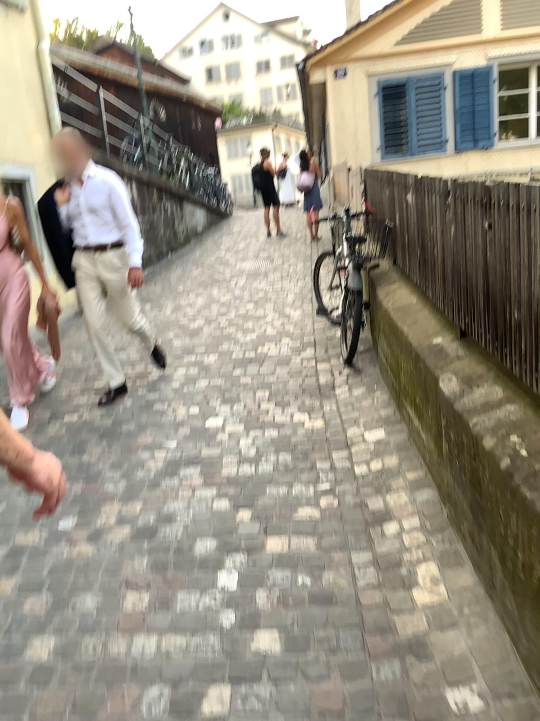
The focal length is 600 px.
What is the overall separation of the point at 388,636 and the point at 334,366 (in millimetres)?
2560

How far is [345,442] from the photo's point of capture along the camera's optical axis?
317 cm

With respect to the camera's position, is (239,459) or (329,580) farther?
(239,459)

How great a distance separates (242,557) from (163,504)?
0.57 meters

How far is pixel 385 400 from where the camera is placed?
11.8 feet

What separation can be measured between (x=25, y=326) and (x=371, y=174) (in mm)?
2809

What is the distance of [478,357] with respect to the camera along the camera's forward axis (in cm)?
229

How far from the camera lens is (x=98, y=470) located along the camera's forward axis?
311 centimetres

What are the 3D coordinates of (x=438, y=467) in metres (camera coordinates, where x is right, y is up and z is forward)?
(0.67, -0.43, 2.39)

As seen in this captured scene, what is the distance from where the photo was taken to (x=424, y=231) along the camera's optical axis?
294 cm

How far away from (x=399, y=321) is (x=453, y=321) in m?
0.55

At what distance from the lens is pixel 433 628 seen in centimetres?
188

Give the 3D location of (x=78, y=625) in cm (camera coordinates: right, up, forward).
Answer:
(-65, -90, 204)

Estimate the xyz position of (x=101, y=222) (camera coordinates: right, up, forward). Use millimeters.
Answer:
(-1072, 857, 3801)

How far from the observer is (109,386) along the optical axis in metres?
4.08

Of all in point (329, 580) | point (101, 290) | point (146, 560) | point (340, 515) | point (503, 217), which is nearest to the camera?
point (503, 217)

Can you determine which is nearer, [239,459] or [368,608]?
[368,608]

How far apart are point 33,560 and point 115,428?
1257 millimetres

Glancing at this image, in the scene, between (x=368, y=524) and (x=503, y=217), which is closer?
(x=503, y=217)

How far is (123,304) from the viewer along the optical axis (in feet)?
13.1

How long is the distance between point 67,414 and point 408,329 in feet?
7.34

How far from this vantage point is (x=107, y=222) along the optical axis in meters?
3.80

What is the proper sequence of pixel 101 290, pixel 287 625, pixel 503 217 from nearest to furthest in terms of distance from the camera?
pixel 503 217
pixel 287 625
pixel 101 290
